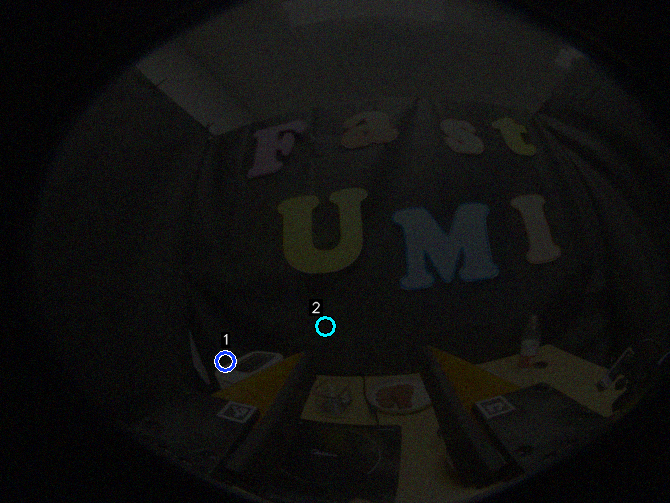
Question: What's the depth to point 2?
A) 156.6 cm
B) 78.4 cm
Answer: B)

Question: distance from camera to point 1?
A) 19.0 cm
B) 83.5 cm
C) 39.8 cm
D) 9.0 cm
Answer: B)

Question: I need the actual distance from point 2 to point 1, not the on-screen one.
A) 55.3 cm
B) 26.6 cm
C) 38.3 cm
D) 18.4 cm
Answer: A)

